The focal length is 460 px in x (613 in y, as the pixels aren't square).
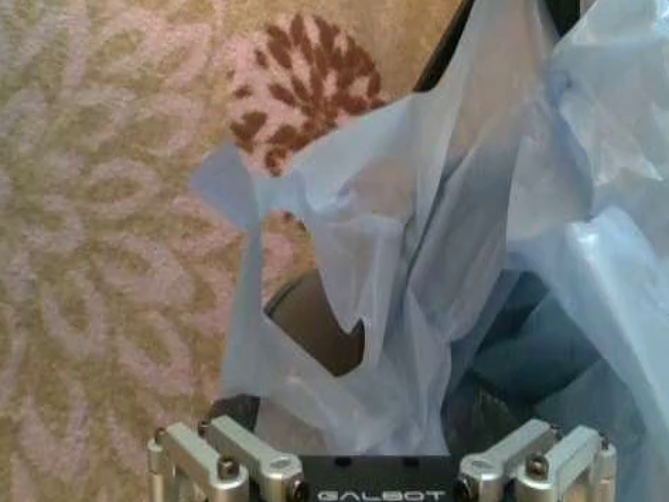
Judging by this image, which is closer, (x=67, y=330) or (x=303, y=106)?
(x=67, y=330)

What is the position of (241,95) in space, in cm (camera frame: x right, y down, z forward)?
(-10.3, -12.9, 51.1)

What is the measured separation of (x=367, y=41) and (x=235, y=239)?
10.98 inches

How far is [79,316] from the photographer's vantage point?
40.4cm

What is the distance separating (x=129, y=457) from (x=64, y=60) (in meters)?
0.286

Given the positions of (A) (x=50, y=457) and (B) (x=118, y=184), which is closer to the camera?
(A) (x=50, y=457)

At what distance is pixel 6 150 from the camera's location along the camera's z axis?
40.7 centimetres

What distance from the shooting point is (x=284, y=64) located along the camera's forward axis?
545mm

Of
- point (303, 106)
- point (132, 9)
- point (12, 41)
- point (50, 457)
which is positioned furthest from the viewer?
point (303, 106)

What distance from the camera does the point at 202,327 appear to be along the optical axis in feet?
1.457

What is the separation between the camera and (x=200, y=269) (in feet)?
1.489

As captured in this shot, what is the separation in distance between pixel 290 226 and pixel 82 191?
20.1 centimetres

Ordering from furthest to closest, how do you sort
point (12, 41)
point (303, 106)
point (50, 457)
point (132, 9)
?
point (303, 106) > point (132, 9) > point (12, 41) > point (50, 457)

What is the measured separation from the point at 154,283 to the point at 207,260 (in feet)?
0.168

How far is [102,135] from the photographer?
0.442 metres

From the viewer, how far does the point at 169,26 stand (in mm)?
493

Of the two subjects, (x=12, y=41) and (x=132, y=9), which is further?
(x=132, y=9)

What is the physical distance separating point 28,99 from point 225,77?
18.5cm

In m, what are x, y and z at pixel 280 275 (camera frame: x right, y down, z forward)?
(-0.056, 0.019, 0.486)

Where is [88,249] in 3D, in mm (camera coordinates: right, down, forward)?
(-221, -1, 417)

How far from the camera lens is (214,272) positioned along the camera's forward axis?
1.506ft

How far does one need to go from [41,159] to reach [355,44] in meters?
0.369

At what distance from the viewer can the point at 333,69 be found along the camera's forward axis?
1.881 feet
